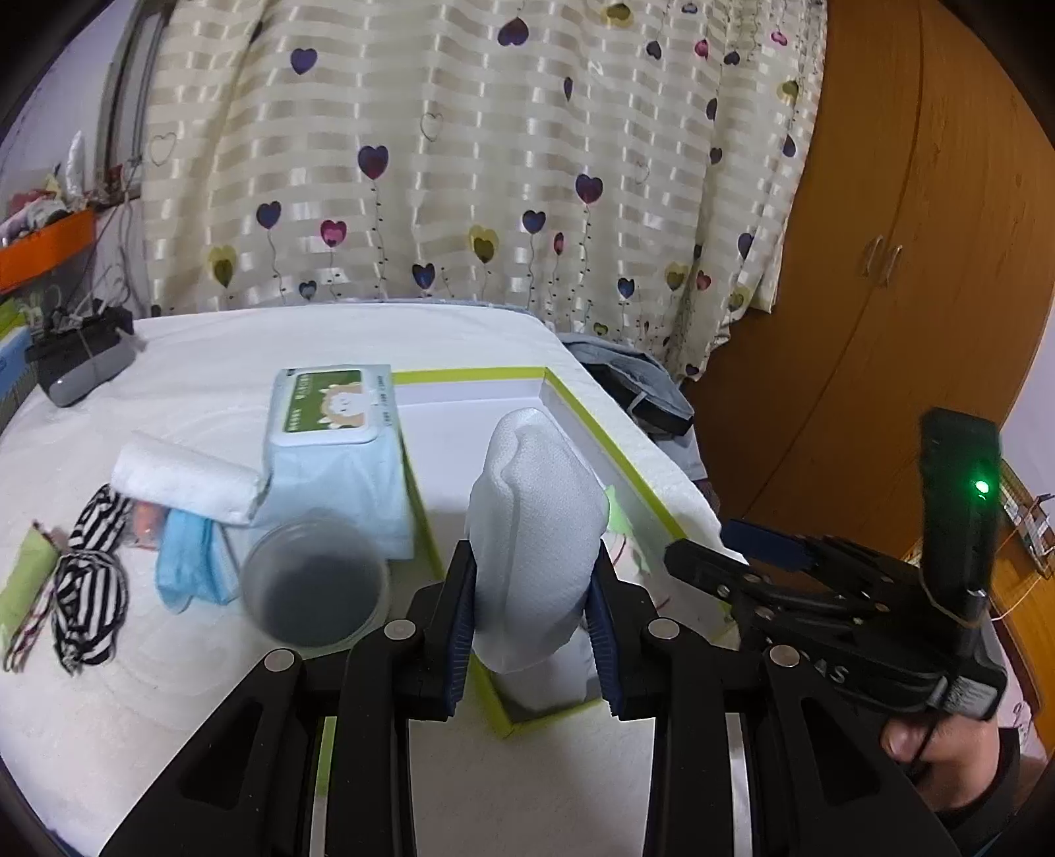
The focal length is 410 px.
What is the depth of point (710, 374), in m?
1.030
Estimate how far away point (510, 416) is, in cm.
11.0
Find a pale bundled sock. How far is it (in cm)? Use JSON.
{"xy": [536, 522], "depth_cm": 9.5}
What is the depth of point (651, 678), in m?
0.067
